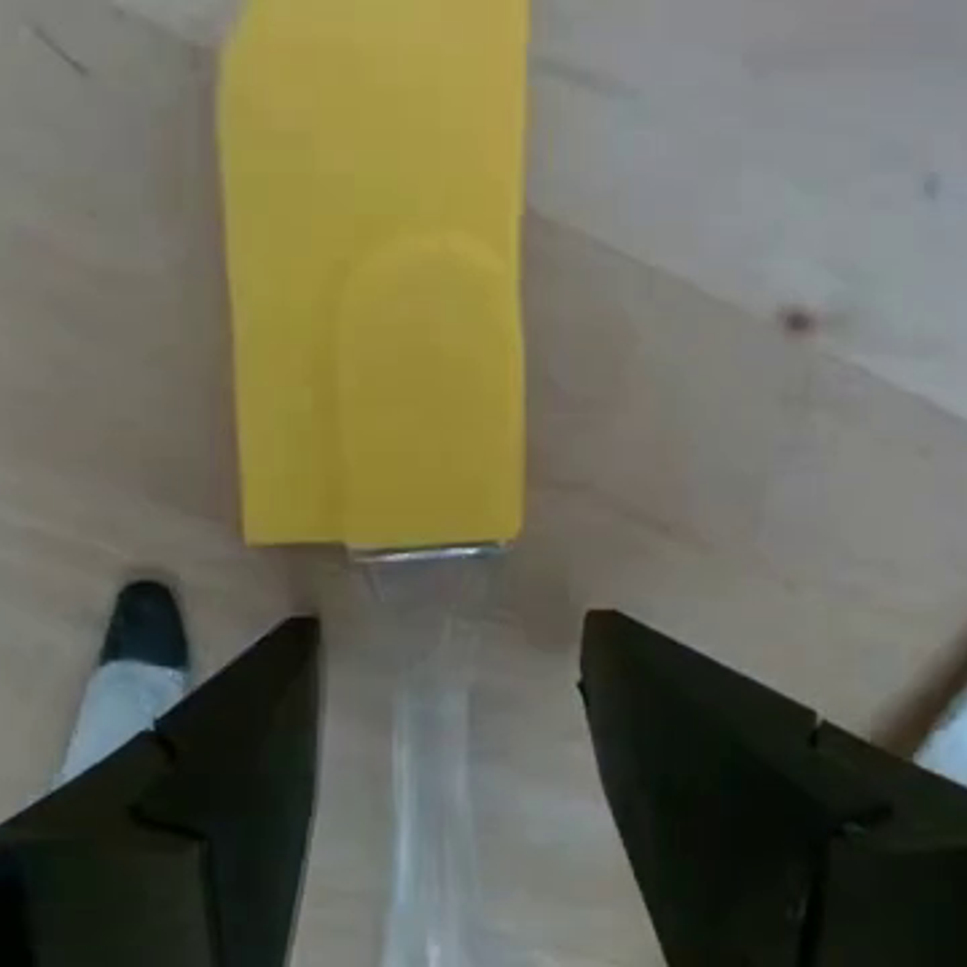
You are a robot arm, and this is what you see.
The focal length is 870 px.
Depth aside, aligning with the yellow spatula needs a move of 0.8 cm left and 4.6 cm up.
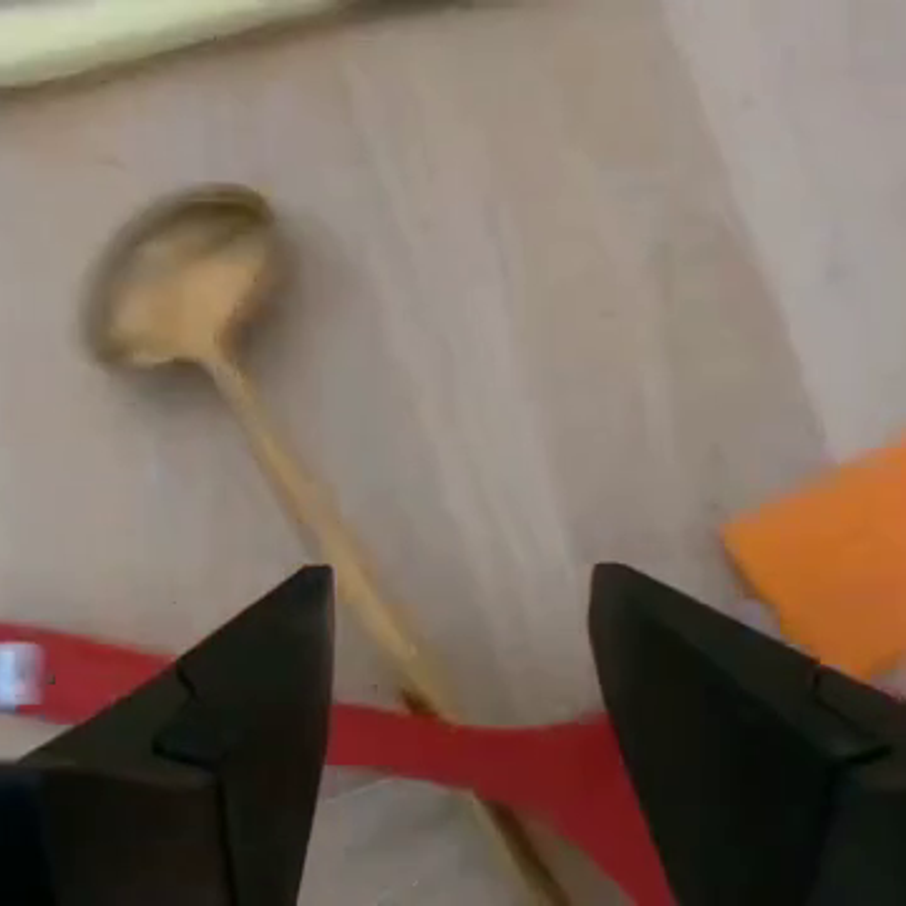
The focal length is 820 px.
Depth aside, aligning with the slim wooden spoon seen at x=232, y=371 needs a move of 4.1 cm left and 1.4 cm up.
